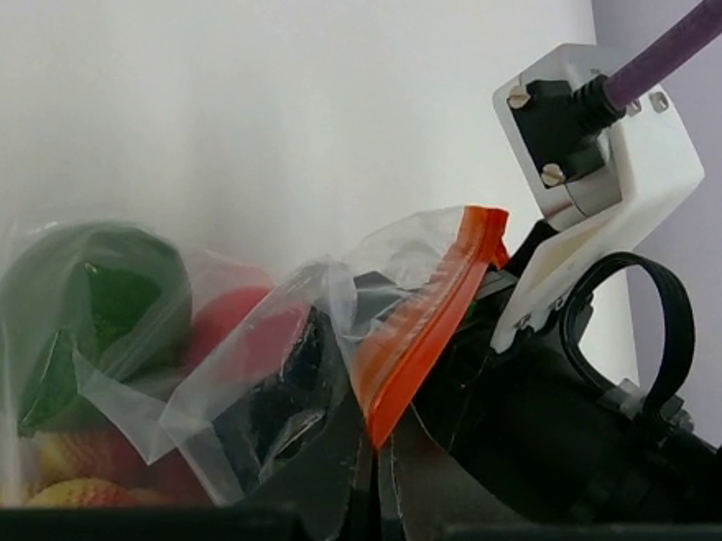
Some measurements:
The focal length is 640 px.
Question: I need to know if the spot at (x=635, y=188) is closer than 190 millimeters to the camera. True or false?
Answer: True

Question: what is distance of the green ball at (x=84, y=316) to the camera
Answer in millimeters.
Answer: 268

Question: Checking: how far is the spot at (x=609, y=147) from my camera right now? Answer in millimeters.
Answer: 149

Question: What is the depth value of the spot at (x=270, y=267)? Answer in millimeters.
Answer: 343

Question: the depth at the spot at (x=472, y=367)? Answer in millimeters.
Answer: 166

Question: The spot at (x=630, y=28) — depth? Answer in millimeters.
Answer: 694

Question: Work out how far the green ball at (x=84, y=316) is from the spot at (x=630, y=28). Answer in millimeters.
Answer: 647

